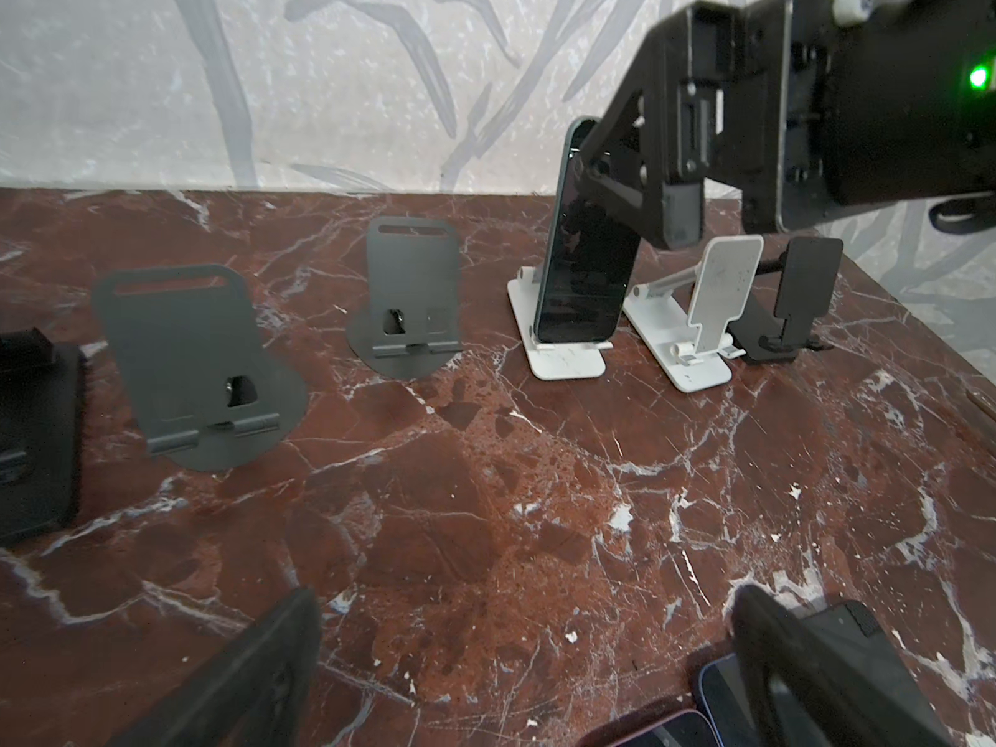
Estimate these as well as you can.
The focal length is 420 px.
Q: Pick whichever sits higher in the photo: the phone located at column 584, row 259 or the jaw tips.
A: The phone located at column 584, row 259
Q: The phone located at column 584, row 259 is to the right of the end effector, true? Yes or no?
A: Yes
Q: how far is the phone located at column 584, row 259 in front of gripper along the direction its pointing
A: 23.6 cm
